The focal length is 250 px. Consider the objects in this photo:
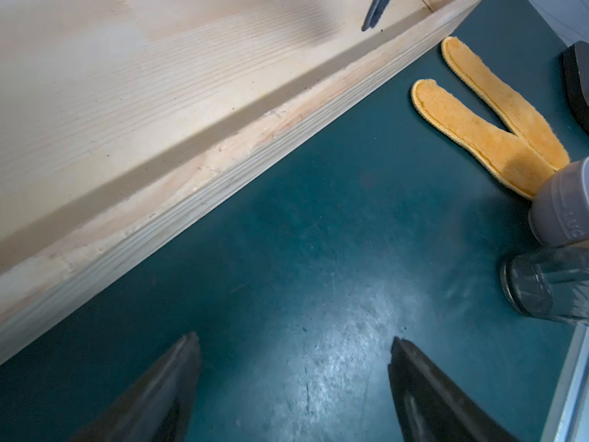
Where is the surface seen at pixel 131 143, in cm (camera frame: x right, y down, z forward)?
(-11.1, -5.0, 16.8)

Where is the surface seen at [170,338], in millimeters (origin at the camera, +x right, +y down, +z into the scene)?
(-74, 65, 151)

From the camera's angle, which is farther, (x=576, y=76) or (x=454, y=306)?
(x=576, y=76)

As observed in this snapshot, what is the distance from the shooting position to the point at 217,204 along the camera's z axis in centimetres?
17.6

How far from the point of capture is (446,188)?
0.26 m

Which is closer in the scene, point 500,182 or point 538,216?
point 538,216

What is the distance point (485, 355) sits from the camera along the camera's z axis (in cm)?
22.2

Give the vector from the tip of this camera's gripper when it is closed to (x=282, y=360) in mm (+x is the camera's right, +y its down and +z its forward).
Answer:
(-9, 39, 71)

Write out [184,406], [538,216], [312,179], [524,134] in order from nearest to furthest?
[184,406] → [312,179] → [538,216] → [524,134]

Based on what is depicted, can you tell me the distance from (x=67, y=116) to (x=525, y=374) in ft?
1.36

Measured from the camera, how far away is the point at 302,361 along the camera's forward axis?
6.75 inches

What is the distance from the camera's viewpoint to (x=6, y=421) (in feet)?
0.40

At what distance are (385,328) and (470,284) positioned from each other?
0.11m

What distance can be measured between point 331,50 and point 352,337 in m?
0.26

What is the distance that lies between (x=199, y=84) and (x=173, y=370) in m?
0.19

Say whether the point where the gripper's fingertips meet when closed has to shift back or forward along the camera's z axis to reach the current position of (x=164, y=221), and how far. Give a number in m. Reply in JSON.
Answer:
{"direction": "forward", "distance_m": 0.033}

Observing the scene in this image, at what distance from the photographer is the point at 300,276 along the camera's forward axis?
186mm

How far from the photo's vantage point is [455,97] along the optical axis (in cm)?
31.2

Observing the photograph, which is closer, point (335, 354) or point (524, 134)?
point (335, 354)

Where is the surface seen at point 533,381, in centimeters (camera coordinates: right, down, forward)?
(22.0, 13.8, 23.2)

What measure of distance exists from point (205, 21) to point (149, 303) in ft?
0.72

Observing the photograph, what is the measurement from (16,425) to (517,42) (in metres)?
0.70

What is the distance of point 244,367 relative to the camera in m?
0.16

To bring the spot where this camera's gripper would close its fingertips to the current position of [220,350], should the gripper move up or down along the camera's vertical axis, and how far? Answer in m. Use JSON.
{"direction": "down", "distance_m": 0.028}

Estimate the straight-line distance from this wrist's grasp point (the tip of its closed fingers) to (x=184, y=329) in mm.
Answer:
90

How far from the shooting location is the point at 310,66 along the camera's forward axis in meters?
0.24

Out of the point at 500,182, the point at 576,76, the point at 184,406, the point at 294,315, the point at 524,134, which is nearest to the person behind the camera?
the point at 184,406
